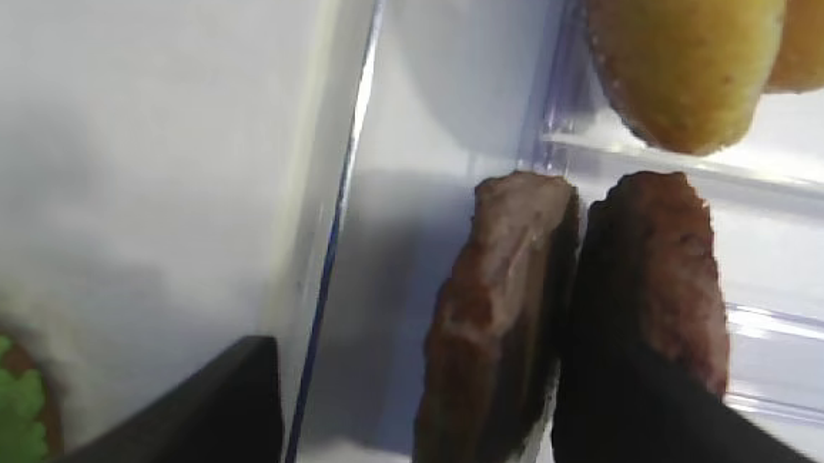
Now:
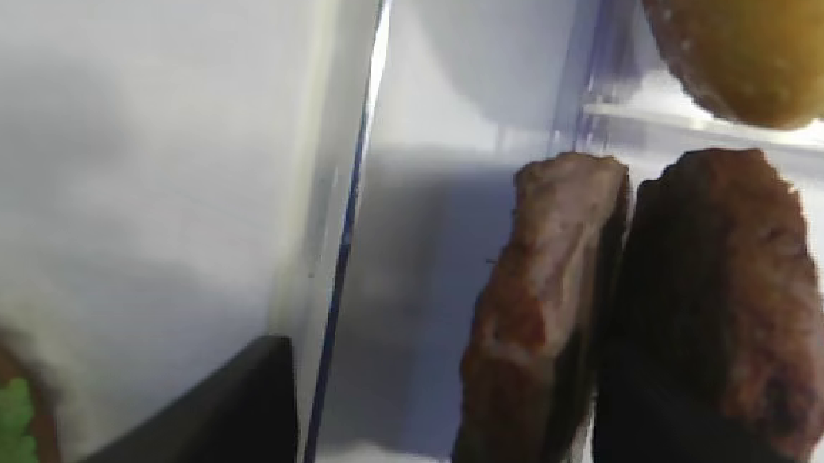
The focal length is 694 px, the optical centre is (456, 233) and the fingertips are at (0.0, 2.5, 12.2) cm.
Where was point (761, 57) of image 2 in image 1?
[672, 94]
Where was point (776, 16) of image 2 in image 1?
[679, 61]
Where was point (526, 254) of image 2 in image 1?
[480, 251]
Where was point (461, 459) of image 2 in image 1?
[422, 422]
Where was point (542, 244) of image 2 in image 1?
[493, 242]
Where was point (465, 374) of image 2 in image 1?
[427, 351]
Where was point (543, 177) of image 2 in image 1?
[497, 189]
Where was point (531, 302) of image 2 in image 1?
[481, 289]
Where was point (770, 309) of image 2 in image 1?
[677, 299]
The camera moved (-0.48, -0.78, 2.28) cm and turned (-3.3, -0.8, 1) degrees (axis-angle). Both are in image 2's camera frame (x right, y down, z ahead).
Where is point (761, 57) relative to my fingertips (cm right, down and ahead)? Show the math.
Match in image 1: (672, 94)
Lens distortion: small
With the camera's turn undone = (672, 94) rotated by (3.3, 0.8, -1) degrees = (683, 47)
Shift in x = 683 - 761 = -78 px
Pixels from centre = 683 - 456 = 227 px
Depth = (focal length × move right - pixels from centre × move ahead) / shift = (694 × (-0.48) - 227 × 2.28) / (-78) = (-333.12 - 517.56) / (-78) = -850.68 / (-78) = 10.9 cm
Right of the camera = (x - centre x) × depth / focal length = (761 - 456) × 10.9 / 694 = 4.8 cm
Down from the camera = (y - centre y) × depth / focal length = (57 - 233) × 10.9 / 694 = -2.8 cm
Offset = (right, down, depth) - fingertips = (4.8, -2.8, 10.9) - (0.0, 2.5, 12.2) = (4.8, -5.3, -1.3) cm
Between the fingers? no
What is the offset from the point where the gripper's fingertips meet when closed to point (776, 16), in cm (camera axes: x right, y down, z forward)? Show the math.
Match in image 1: (679, 61)
Lens distortion: small
With the camera's turn undone = (679, 61) rotated by (3.3, 0.8, -1) degrees = (690, 13)
Shift in x = 690 - 776 = -86 px
Pixels from centre = 690 - 456 = 234 px
Depth = (focal length × move right - pixels from centre × move ahead) / shift = (694 × (-0.48) - 234 × 2.28) / (-86) = (-333.12 - 533.52) / (-86) = -866.64 / (-86) = 10.1 cm
Right of the camera = (x - centre x) × depth / focal length = (776 - 456) × 10.1 / 694 = 4.7 cm
Down from the camera = (y - centre y) × depth / focal length = (16 - 233) × 10.1 / 694 = -3.2 cm
Offset = (right, down, depth) - fingertips = (4.7, -3.2, 10.1) - (0.0, 2.5, 12.2) = (4.7, -5.7, -2.1) cm
Between the fingers? no
